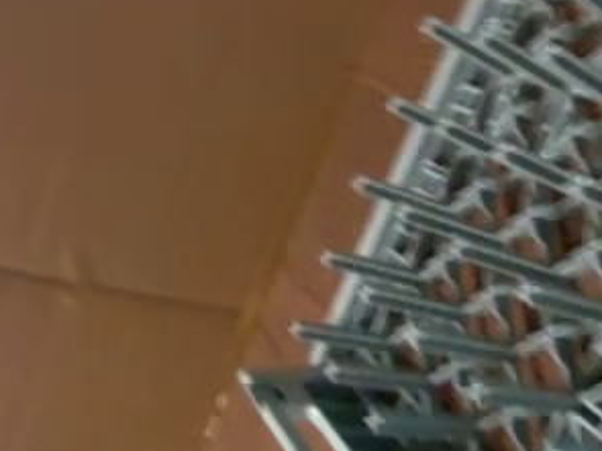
How far away does the spot at (x=111, y=84) sit from the point where this was shot?
1: 47in
2: 98in
3: 23in
Answer: 3
Is the spot at (x=164, y=449) out past 50in from the camera?
1: Yes
2: No
Answer: 2
Could you tell me how far apart the spot at (x=584, y=278) and the spot at (x=190, y=21) really are?
1: 2in
2: 15in
3: 4in
4: 8in
Answer: 2
Camera-to-spot at (x=215, y=227) range?
1: 16in
2: 25in
3: 40in
Answer: 2
